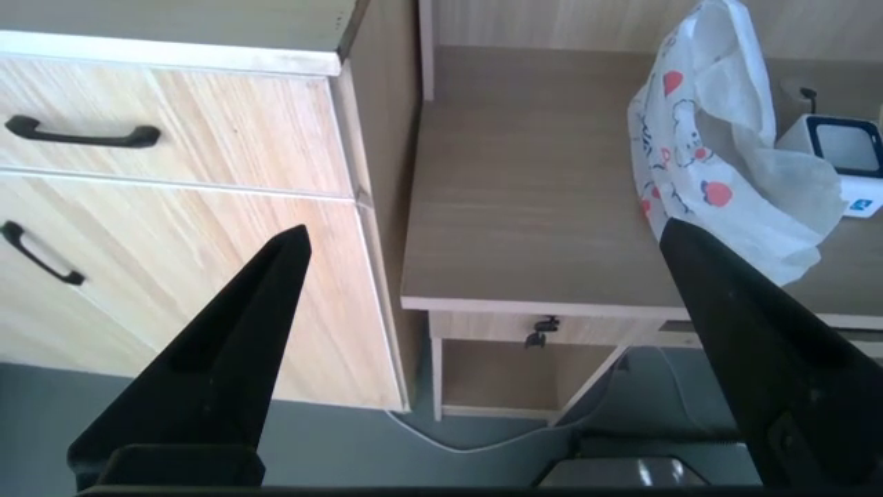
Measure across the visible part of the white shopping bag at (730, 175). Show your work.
Real span ≈ 27.9 cm
Opposite edges: (661, 49), (788, 282)
Apparent span = sqrt((788 - 661)^2 + (282 - 49)^2) = 265 px
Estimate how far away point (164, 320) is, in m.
0.723
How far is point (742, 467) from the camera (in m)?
1.066
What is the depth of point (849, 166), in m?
0.542
